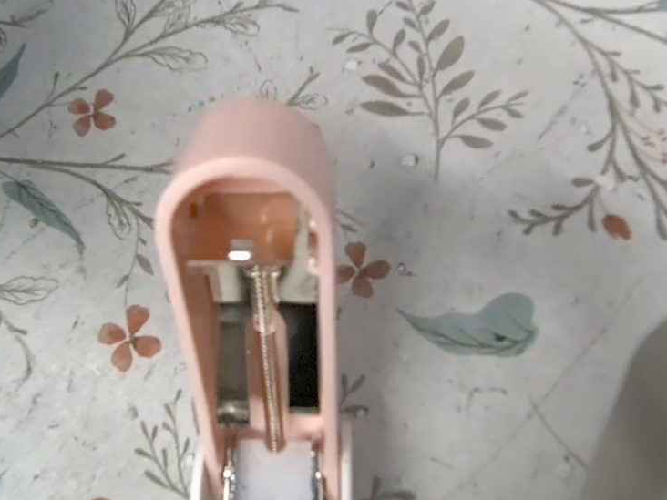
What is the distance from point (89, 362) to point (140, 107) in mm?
67

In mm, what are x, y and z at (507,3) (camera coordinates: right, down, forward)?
(45, -61, 174)

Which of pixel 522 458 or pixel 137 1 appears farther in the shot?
pixel 137 1

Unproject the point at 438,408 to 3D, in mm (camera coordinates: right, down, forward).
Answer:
(21, 31, 130)

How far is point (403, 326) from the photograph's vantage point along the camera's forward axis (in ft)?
0.451

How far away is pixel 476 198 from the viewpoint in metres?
0.150

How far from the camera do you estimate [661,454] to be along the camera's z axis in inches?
2.68

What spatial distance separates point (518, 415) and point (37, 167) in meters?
0.130

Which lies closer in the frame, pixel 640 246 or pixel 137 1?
pixel 640 246

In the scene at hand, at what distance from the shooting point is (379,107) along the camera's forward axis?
16.1 centimetres

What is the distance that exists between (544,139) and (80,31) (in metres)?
0.130

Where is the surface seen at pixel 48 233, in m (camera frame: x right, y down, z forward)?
(-0.072, -0.004, 0.148)

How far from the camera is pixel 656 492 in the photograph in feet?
0.225

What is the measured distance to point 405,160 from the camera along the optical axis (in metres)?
0.154

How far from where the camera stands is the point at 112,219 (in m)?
0.149

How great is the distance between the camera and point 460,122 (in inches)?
6.25

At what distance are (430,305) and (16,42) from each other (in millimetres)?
137

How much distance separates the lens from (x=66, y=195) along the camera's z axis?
15.2 cm

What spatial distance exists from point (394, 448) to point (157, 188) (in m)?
0.082

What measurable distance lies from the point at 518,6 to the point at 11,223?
143mm
